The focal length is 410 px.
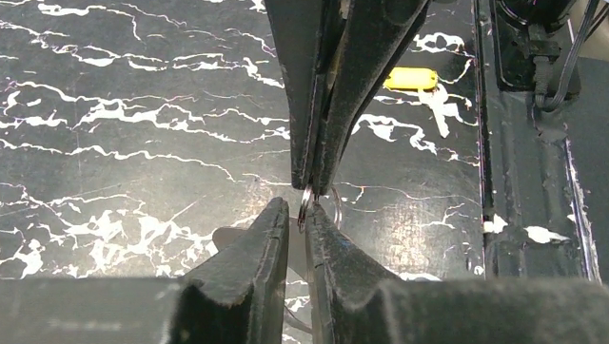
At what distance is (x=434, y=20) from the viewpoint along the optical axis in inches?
15.59

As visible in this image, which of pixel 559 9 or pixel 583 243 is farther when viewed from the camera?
pixel 559 9

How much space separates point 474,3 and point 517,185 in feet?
0.662

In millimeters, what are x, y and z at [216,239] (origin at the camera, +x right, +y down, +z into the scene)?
(-63, 48, 297)

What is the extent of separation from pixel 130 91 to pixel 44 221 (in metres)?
0.126

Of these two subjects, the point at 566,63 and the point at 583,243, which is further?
the point at 566,63

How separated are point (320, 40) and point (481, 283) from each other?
0.275 ft

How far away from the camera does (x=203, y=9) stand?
0.398 metres

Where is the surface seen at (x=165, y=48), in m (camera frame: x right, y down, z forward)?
(-0.129, -0.114, 0.375)

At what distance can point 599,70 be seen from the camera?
1.212 feet

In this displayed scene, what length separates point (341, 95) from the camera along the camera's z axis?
116 millimetres

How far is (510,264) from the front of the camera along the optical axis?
29.5 cm

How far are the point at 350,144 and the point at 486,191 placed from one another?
0.112 meters

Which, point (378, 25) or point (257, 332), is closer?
point (257, 332)

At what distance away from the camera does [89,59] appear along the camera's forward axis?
0.369m

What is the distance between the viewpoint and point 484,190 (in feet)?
1.051

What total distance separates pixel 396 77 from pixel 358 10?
27.8 cm

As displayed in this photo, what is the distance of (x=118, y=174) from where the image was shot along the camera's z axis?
319 mm

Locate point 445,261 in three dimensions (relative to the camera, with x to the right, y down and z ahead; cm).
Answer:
(10.0, 6.3, 29.3)

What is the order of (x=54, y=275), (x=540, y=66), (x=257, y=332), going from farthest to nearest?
1. (x=540, y=66)
2. (x=54, y=275)
3. (x=257, y=332)

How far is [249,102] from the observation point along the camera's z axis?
350 mm

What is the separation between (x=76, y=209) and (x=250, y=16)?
233mm

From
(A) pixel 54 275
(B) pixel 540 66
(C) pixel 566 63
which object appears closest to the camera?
(A) pixel 54 275
